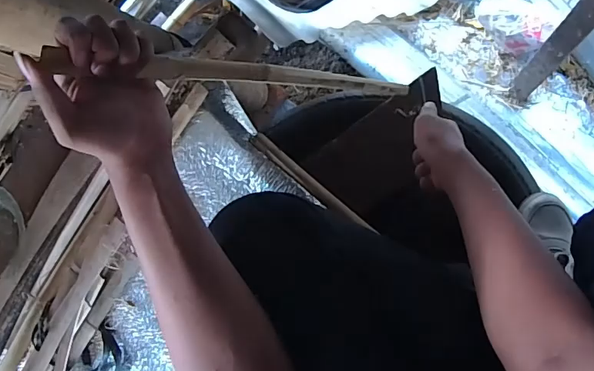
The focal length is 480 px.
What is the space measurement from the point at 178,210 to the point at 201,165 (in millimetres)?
219

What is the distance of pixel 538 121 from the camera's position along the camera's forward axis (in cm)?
98.1

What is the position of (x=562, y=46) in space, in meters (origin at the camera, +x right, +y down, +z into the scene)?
(0.489, -0.254, 0.749)

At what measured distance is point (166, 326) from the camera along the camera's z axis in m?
0.361

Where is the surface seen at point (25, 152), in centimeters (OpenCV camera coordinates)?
(-43.4, -4.2, 66.1)

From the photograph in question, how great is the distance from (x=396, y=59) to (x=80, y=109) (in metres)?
0.811

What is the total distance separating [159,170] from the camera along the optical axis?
0.351m

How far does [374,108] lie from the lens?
0.664 metres

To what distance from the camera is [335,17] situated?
0.950 metres

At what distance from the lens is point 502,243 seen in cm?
38.9

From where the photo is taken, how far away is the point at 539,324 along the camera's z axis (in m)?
0.326

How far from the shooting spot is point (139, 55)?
33.4 centimetres

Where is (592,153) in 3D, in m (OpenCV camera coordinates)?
(0.707, -0.066, 0.980)

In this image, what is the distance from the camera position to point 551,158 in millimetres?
947
